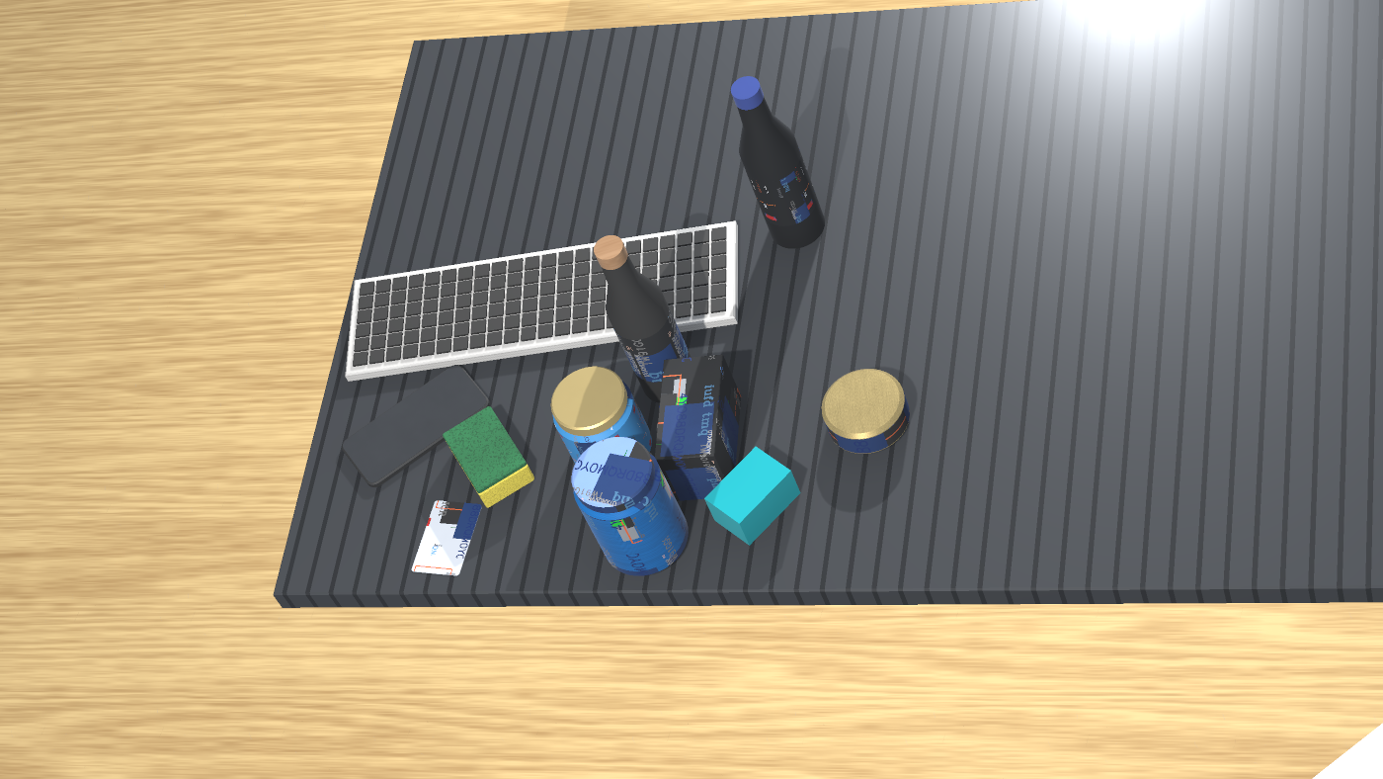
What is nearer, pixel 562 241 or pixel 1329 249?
pixel 1329 249

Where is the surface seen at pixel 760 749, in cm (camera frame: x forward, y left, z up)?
(371.0, -8.6, -45.1)

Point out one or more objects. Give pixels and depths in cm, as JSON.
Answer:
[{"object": "can", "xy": [865, 410], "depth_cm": 296.0}, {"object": "card", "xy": [447, 538], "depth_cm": 304.8}]

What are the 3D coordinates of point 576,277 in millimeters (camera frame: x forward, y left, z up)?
(3184, 124, 121)

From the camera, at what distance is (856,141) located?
320.8 centimetres

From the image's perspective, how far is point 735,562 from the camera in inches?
115.73

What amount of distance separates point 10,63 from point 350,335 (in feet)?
5.887

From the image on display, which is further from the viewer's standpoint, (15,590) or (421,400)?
(15,590)

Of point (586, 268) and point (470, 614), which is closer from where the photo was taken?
point (586, 268)

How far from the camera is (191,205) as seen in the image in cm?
450.5

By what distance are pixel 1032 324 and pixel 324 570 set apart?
77.2cm

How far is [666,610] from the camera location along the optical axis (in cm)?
386.4

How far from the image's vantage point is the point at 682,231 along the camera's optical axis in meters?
3.182

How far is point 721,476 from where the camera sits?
9.697ft

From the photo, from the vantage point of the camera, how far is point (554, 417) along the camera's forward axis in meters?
2.978

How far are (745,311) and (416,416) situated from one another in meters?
0.366

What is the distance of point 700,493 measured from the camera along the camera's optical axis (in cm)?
298.5

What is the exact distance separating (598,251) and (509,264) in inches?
12.77
